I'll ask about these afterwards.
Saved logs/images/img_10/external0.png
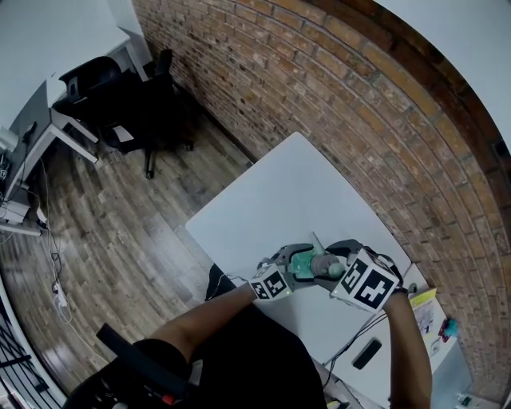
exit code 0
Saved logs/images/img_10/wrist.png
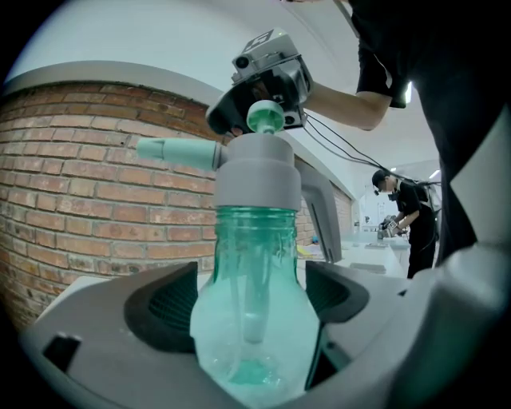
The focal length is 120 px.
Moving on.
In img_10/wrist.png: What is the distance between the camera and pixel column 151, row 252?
Around 0.299 m.
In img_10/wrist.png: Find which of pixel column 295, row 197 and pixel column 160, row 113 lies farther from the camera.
Pixel column 160, row 113.
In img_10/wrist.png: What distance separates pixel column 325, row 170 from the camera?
Around 1.020 m.
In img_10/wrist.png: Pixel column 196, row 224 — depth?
Around 0.406 m.
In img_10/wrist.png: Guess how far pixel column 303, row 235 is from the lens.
Around 0.856 m.
